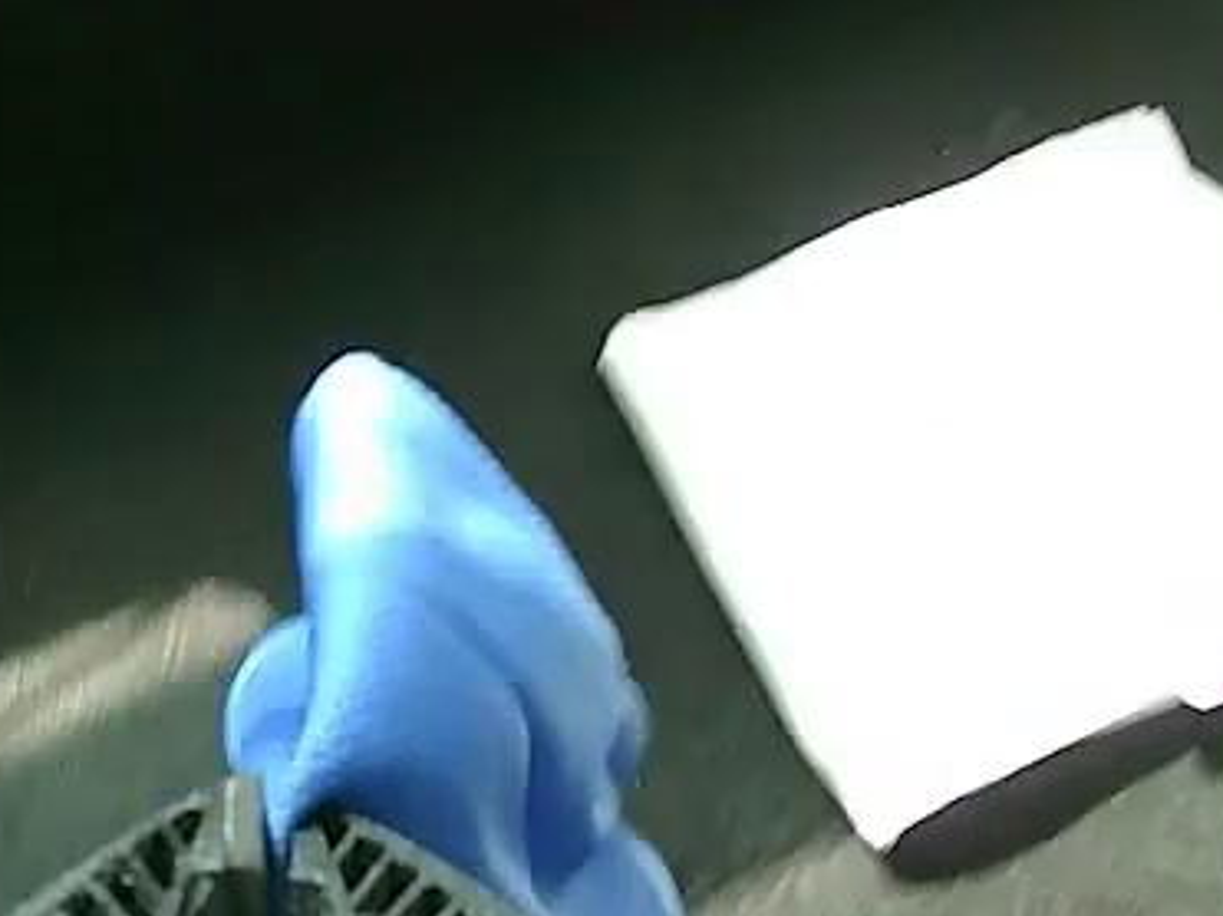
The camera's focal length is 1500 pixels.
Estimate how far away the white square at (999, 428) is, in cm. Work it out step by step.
Physical size ~ 17.7 cm
Endpoints: (889, 207), (1163, 755)
Size in pixels = sqrt((1163 - 889)**2 + (755 - 207)**2) = 613 px
Depth = focal length * physical size / size in pixels = 1500 * 17.7 / 613 = 43.3 cm
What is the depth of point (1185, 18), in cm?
49.7
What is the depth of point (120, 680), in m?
0.37
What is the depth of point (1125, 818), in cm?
37.0
